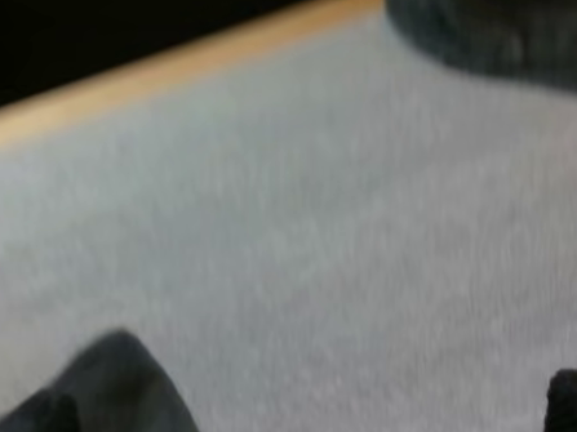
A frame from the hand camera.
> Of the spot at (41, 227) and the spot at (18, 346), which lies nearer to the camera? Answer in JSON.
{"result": "spot at (18, 346)"}
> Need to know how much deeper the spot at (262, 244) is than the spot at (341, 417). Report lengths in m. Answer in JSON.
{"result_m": 0.120}
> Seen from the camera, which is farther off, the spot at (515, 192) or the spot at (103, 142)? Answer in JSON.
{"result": "spot at (103, 142)"}
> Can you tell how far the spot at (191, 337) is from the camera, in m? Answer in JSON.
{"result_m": 0.546}
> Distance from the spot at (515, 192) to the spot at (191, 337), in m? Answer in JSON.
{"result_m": 0.266}
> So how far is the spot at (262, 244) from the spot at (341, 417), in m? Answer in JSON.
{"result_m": 0.166}
